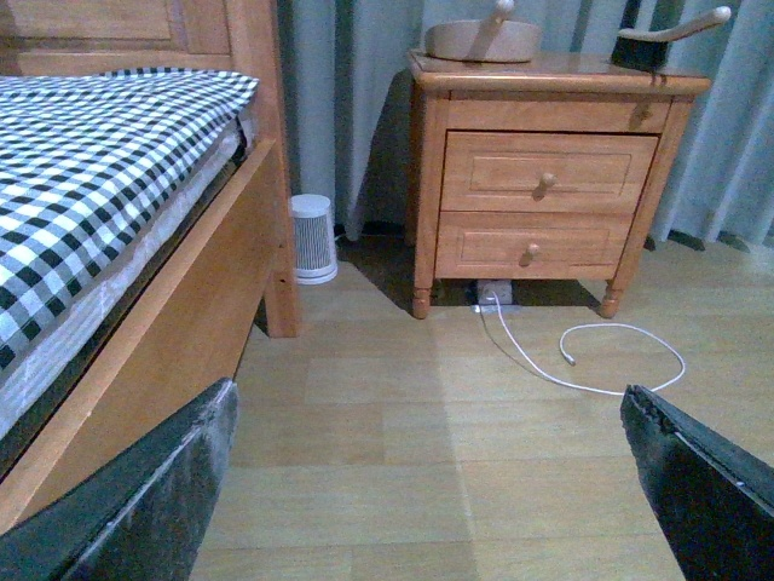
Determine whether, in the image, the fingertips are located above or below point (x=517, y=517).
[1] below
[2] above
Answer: [2] above
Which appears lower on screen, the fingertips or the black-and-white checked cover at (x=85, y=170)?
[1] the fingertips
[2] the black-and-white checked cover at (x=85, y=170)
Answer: [1] the fingertips
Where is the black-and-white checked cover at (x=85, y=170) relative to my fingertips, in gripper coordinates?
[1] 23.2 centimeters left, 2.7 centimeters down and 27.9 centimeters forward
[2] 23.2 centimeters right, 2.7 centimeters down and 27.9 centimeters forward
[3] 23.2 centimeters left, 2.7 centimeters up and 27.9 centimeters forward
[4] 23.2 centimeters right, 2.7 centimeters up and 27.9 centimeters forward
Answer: [1] 23.2 centimeters left, 2.7 centimeters down and 27.9 centimeters forward
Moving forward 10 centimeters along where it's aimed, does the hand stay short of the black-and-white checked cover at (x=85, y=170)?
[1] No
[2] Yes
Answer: [2] Yes
